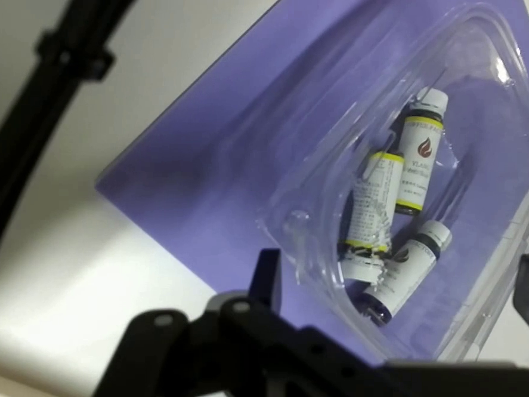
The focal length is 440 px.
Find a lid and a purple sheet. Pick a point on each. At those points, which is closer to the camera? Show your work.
Lid: pixel (432, 97), depth ≈ 27.5 cm
Purple sheet: pixel (177, 191), depth ≈ 21.1 cm
Depths: 21.1 < 27.5
Closer to the camera: purple sheet
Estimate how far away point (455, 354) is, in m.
0.360
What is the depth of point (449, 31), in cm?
30.2
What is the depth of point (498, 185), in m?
0.368
